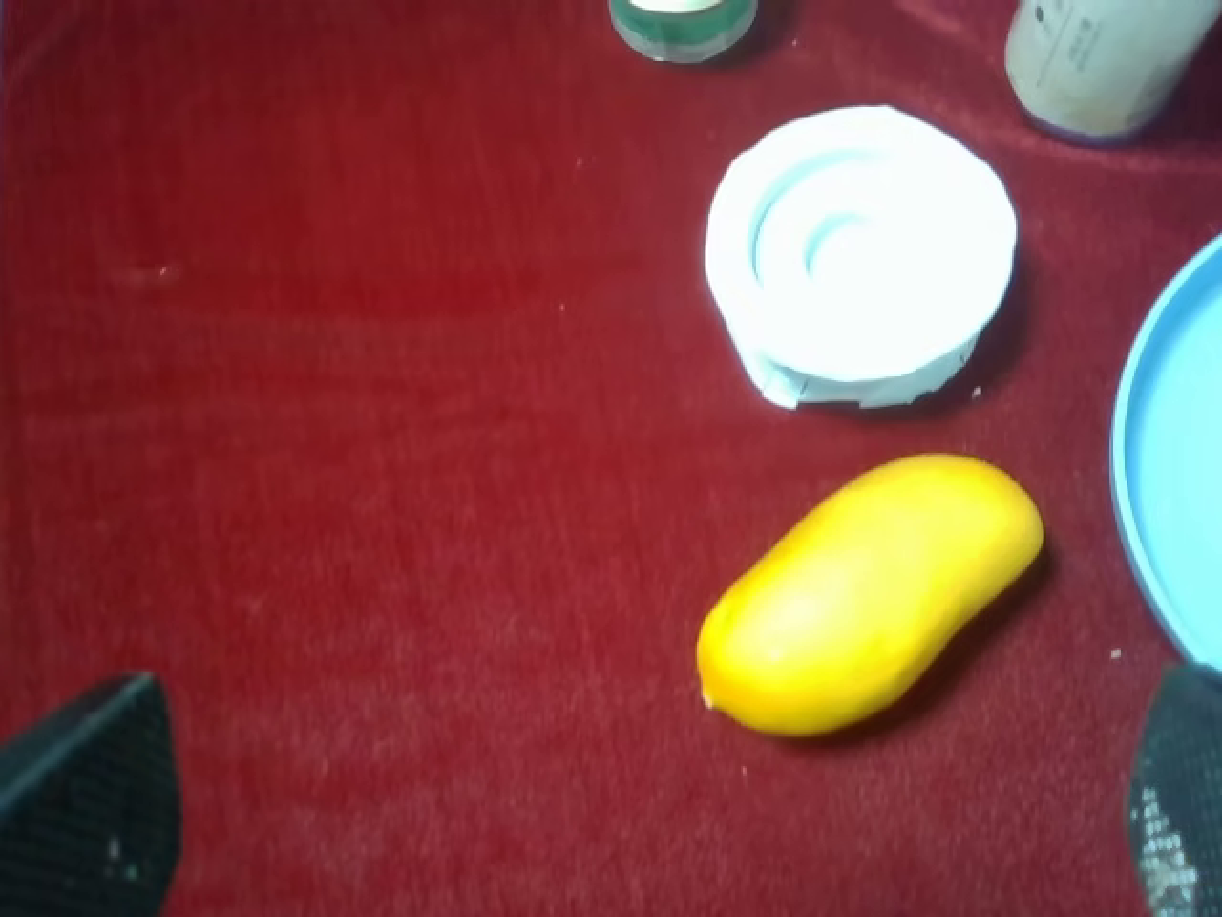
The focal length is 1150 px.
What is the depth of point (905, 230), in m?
0.408
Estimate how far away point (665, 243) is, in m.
0.441
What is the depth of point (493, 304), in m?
0.438
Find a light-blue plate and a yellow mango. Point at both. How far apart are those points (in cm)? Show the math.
Light-blue plate: at (1177, 459), depth ≈ 39.9 cm
Yellow mango: at (871, 595), depth ≈ 34.5 cm
Offset across the image ≈ 12.2 cm
Depth offset = 39.9 − 34.5 = 5.4 cm
Total distance = √(offset across the image² + depth offset²) = √(12.2² + 5.4²) = 13.3 cm
